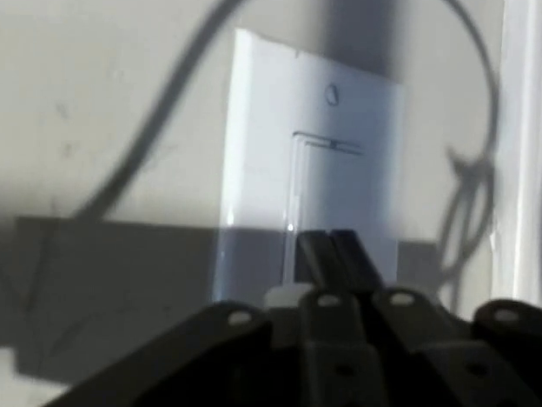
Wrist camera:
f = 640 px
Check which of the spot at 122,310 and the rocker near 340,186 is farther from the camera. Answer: the rocker near 340,186
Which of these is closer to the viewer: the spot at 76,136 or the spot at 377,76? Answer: the spot at 76,136
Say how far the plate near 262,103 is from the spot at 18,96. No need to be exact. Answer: 7 cm
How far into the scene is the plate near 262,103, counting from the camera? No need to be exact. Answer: 19 cm
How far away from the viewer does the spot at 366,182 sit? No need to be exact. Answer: 22 cm
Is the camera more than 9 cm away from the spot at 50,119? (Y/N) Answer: Y
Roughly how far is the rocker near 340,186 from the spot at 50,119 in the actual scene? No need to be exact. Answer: 10 cm
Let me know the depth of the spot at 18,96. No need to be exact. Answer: 15 cm
